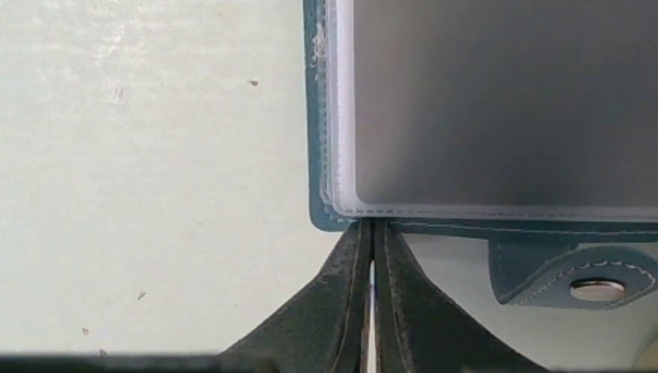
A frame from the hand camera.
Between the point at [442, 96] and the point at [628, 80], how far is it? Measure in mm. 34 millimetres
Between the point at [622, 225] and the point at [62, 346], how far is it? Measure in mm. 145 millimetres
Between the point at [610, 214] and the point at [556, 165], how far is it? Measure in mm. 18 millimetres
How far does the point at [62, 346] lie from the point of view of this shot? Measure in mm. 179 millimetres
